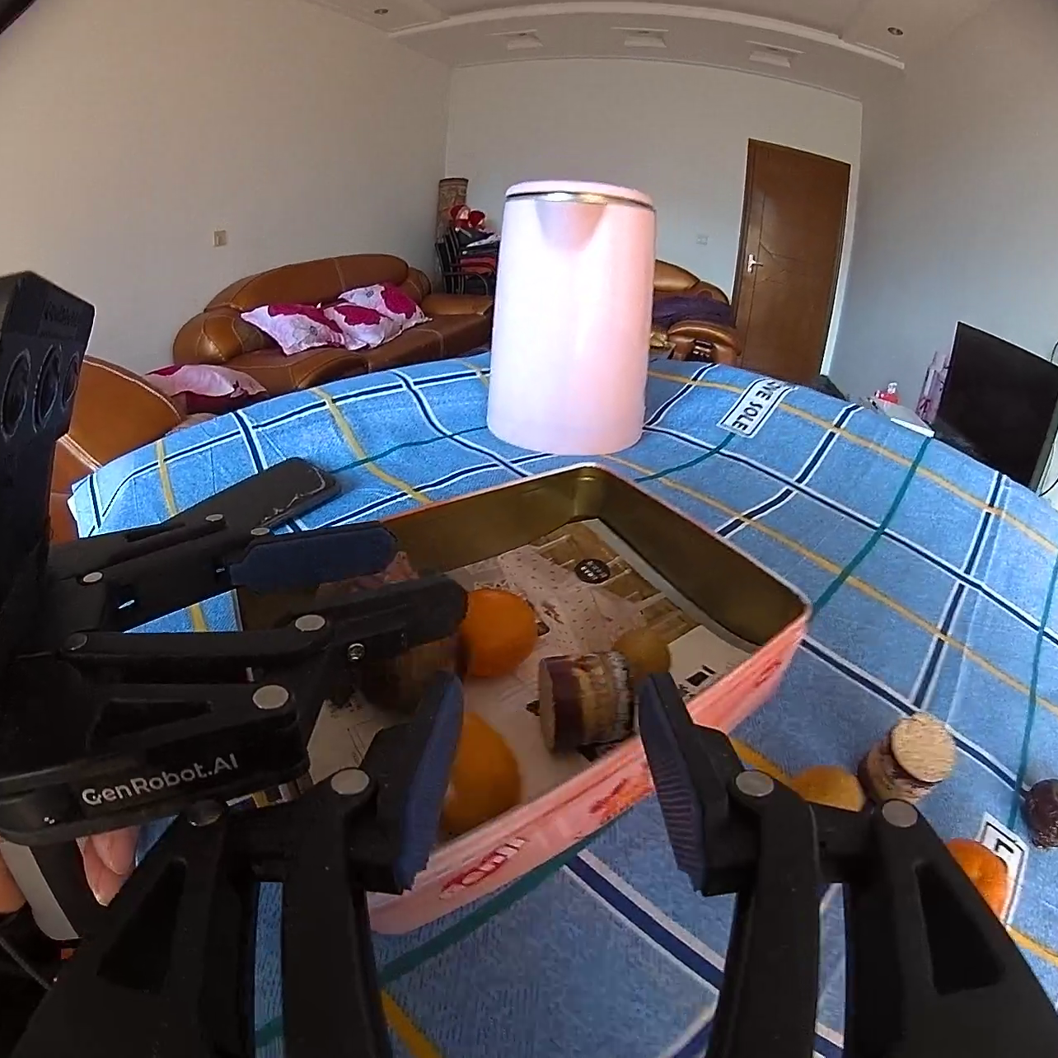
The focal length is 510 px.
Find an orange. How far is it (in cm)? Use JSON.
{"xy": [498, 632], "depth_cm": 19.6}
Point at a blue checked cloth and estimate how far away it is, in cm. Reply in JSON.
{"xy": [955, 595], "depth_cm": 26.6}
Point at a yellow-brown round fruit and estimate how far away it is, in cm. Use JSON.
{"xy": [822, 784], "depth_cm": 14.6}
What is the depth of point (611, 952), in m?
0.12
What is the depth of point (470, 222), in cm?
347.9
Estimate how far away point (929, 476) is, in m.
0.33
